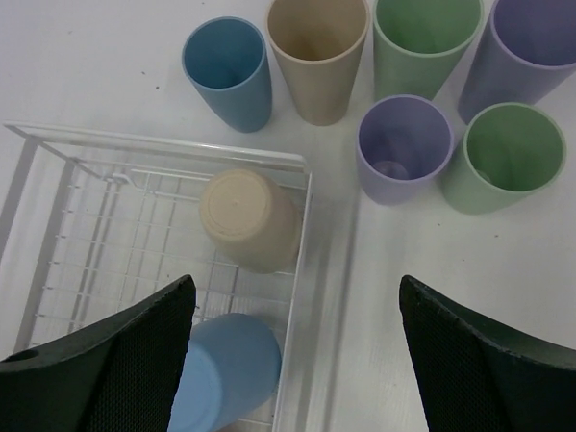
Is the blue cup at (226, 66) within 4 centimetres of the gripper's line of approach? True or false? False.
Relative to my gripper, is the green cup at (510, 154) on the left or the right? Easy: right.
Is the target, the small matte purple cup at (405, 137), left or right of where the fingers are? Pretty sure it's right.
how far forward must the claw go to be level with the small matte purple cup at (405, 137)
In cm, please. Still 22.0 centimetres.
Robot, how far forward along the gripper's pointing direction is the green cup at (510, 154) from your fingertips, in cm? Around 20.1 centimetres forward.
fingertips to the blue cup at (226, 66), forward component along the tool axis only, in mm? The blue cup at (226, 66) is 307 millimetres ahead.
